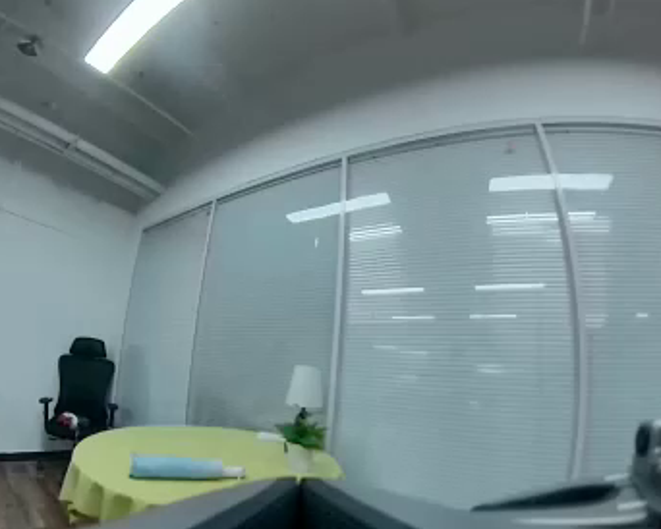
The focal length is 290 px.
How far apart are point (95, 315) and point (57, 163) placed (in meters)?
1.58

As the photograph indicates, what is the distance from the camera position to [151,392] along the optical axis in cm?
186.2

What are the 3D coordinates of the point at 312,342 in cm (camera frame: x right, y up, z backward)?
(-9.2, -40.8, -148.5)

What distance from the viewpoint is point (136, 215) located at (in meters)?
2.87

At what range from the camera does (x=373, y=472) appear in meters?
1.11

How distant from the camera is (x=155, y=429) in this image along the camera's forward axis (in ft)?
3.51

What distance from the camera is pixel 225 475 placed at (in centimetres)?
64.5

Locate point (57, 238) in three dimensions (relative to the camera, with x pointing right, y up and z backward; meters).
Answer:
(-2.465, 0.378, -2.047)

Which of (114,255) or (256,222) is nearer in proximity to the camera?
(256,222)

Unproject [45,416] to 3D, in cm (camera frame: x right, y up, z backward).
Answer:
(-225.5, -109.3, -144.2)

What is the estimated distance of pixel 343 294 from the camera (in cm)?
151.2

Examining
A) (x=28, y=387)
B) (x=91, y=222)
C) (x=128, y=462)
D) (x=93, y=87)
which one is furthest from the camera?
(x=91, y=222)

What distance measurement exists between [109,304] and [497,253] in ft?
10.45

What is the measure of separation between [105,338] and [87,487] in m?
2.44

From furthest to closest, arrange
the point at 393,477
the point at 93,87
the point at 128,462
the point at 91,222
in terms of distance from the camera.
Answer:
the point at 91,222
the point at 93,87
the point at 393,477
the point at 128,462

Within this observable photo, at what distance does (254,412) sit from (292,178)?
59.84 inches

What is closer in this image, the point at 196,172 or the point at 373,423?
the point at 373,423

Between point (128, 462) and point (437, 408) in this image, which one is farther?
point (437, 408)

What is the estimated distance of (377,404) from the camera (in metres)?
1.23

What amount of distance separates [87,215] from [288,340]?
2.50 m

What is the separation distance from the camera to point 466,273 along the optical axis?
1.31m

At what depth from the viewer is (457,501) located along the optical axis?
933mm

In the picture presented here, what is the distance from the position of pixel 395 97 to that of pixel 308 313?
59.19 inches
